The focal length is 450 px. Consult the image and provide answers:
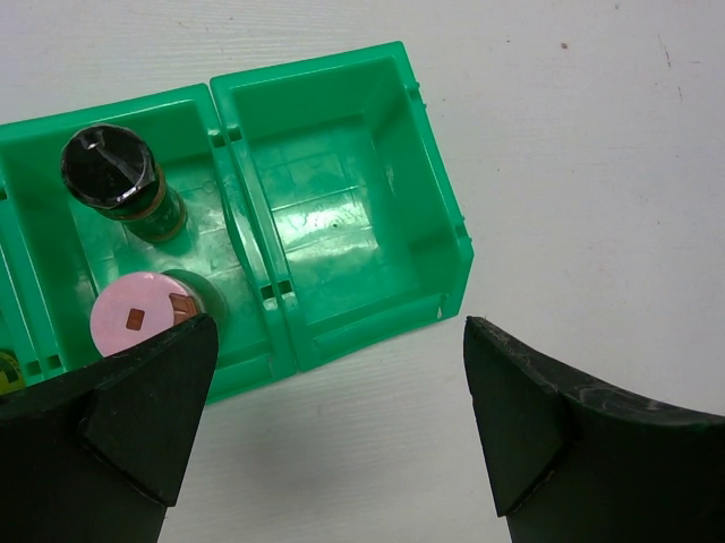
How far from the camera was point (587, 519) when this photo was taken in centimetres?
7.1

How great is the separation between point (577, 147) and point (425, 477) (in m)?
0.30

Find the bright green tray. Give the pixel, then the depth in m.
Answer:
(448, 215), 0.271 m

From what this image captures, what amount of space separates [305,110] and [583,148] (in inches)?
9.89

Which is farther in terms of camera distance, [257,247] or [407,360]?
[407,360]

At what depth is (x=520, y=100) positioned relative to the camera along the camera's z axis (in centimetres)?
37.8

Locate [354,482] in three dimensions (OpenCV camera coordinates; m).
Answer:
(0.000, 0.152, 0.324)

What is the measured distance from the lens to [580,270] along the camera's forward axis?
37.8 centimetres

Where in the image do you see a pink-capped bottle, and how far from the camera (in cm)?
(142, 317), 20.1 cm

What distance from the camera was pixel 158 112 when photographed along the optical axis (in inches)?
9.50

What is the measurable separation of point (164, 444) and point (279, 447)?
0.721ft

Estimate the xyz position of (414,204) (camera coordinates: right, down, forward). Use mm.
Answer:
(42, -50, 310)

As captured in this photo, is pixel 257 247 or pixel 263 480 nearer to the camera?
pixel 257 247

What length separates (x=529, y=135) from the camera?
377mm

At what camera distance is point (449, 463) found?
341 millimetres

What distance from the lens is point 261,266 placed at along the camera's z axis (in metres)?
0.25

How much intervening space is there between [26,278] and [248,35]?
230 millimetres

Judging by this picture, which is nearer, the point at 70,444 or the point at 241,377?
the point at 70,444

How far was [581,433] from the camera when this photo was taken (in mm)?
69

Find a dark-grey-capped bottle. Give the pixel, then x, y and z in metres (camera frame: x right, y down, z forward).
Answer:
(107, 167), at (-0.114, -0.050, 0.204)
